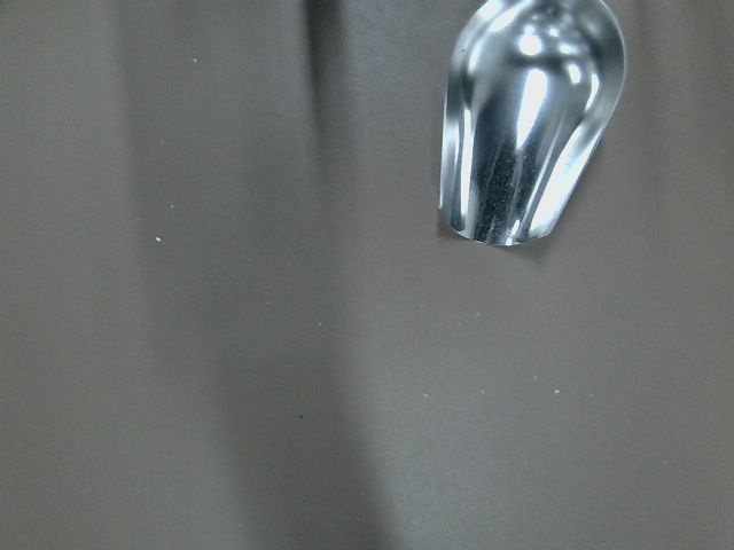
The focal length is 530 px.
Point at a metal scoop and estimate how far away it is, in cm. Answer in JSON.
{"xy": [539, 65], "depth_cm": 30.6}
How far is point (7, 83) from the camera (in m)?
0.35
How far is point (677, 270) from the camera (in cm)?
32.9
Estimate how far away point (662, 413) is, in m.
0.33
